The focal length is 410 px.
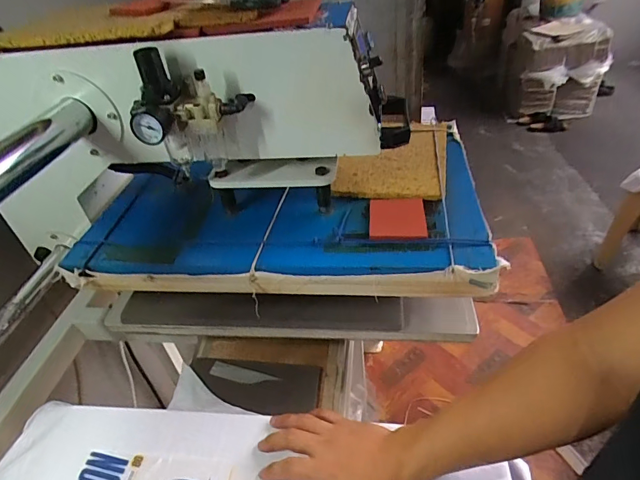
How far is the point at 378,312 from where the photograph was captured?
2.026 feet

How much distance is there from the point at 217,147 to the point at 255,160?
6.5 cm

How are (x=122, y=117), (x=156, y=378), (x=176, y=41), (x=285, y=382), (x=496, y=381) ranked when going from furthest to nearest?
(x=156, y=378), (x=285, y=382), (x=122, y=117), (x=176, y=41), (x=496, y=381)

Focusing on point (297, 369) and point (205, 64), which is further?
point (297, 369)

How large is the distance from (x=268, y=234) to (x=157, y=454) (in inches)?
11.99

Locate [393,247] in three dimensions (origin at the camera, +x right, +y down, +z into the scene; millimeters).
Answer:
(98, 10, 543)

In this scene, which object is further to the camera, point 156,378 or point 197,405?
point 156,378

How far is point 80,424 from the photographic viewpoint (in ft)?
1.714

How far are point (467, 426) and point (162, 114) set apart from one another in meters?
0.480

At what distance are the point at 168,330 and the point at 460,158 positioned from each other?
573mm

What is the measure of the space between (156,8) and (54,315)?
620mm

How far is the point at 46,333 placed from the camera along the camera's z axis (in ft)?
2.683

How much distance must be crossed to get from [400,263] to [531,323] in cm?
150.9

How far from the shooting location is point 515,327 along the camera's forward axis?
5.675 feet

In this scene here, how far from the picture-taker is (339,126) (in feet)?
1.747

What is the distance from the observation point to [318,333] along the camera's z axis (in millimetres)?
634

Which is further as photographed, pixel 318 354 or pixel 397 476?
pixel 318 354

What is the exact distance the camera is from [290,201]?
60.8 centimetres

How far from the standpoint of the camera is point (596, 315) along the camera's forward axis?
1.145ft

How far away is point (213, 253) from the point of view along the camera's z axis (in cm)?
58.0

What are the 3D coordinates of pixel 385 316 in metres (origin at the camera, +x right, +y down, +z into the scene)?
(0.097, 0.115, 0.615)

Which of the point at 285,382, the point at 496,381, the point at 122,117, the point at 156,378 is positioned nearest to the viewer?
the point at 496,381

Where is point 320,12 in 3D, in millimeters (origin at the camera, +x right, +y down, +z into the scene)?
(1, -286, 516)
